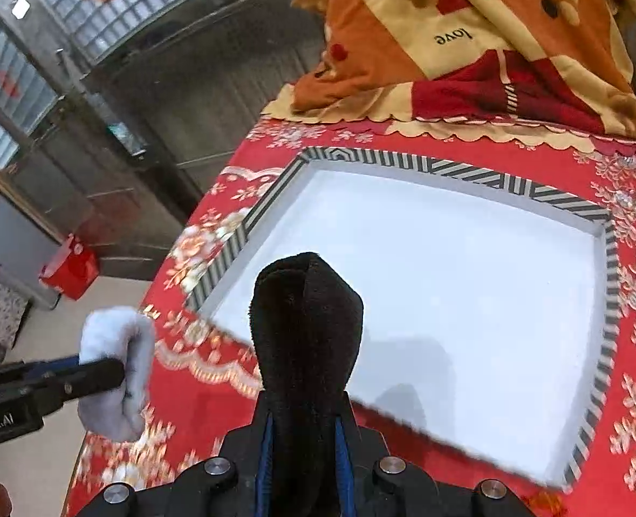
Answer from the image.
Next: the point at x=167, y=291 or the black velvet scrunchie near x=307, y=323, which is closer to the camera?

I'd say the black velvet scrunchie near x=307, y=323.

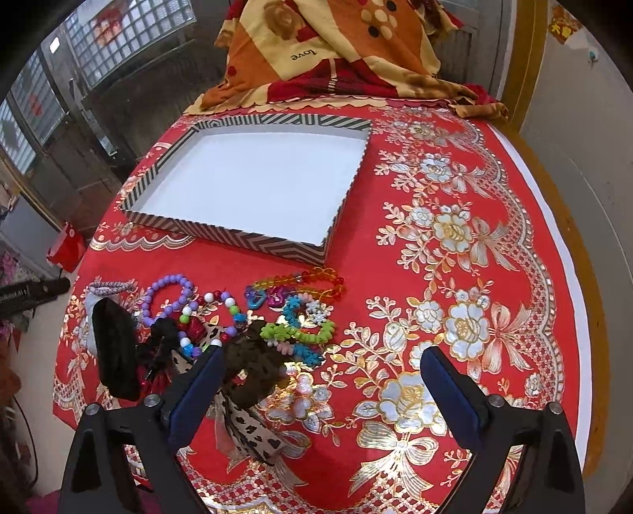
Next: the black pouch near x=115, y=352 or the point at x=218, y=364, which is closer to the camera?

I'd say the point at x=218, y=364.

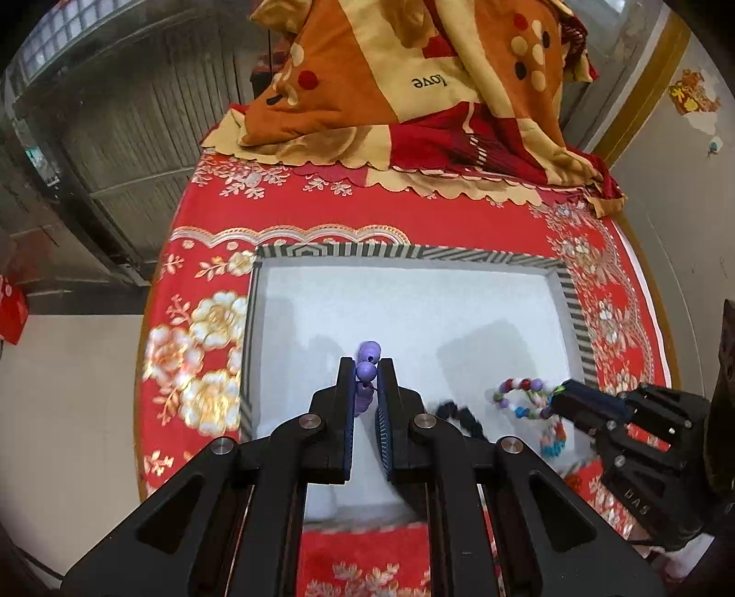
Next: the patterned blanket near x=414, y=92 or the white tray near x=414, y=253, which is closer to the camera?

I'd say the white tray.

